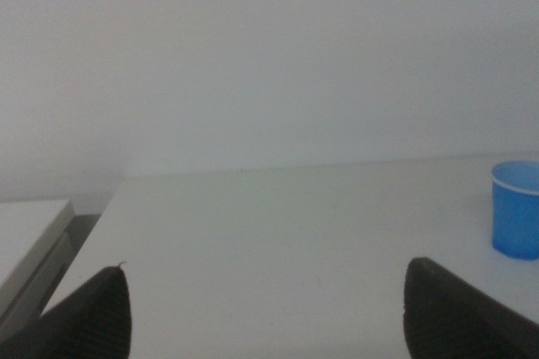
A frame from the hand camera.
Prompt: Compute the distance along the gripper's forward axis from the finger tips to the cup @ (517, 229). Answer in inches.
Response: Around 10 inches forward.

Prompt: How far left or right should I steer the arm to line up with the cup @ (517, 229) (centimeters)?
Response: It's 23 centimeters to the right.

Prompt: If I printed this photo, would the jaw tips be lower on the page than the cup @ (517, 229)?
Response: Yes.

